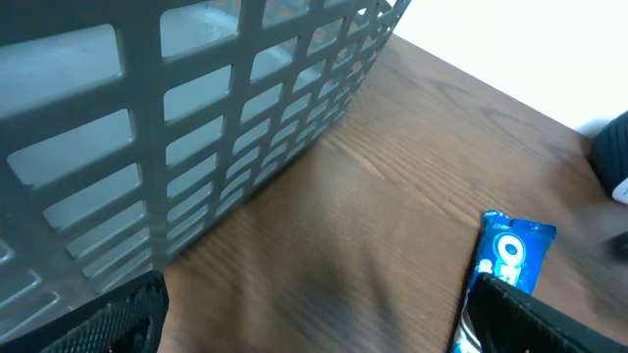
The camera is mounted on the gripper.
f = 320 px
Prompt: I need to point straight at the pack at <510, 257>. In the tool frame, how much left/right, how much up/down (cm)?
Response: The gripper should go 17.0 centimeters to the right and 11.2 centimeters down.

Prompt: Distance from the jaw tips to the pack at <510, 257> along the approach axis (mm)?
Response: The pack at <510, 257> is 146 millimeters ahead.

